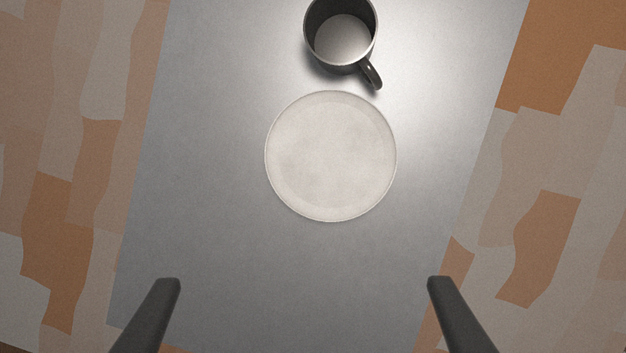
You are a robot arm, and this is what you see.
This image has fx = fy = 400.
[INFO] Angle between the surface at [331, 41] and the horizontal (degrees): 0
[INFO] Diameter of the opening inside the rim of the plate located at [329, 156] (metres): 0.153
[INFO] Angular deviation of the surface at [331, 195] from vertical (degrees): 90
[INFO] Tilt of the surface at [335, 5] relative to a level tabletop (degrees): 90
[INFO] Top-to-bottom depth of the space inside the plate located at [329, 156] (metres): 0.010
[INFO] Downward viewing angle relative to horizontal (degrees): 80
